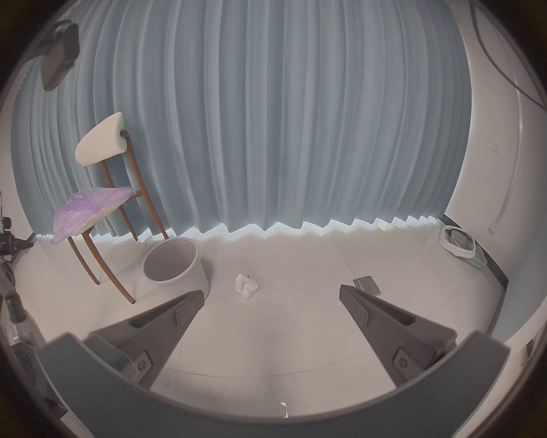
How far back from the lens is point (369,142)? A rough figure will do. Don't use digits.
Answer: Sixty-eight centimetres
What depth does the camera see point (371,304) at? A rough figure will do. Don't use digits.
Answer: Six centimetres
Please tell me the depth of point (216,106) as seen from the camera. A rough figure will do. Don't use digits.
Answer: Fifty-three centimetres
If I'm looking through this camera, how far away is point (159,160)? A rough figure will do. Don't use digits.
Answer: Sixty-three centimetres
Could you tell me how far apart point (369,142) and point (371,304) really are? A rough figure will do. Don't use digits.
Answer: Ninety-two centimetres
